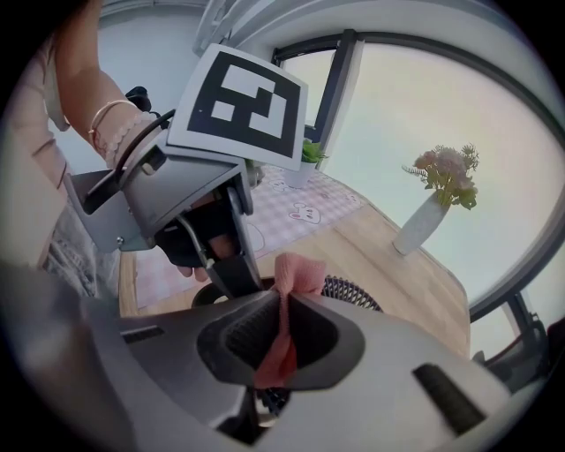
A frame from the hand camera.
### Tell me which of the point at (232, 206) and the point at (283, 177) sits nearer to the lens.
It's the point at (232, 206).

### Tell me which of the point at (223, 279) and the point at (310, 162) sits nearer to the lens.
It's the point at (223, 279).

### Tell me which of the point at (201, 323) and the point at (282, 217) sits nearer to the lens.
It's the point at (201, 323).

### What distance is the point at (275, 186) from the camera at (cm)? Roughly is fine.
43 cm from the camera.

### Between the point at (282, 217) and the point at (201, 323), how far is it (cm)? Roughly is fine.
The distance is about 29 cm.

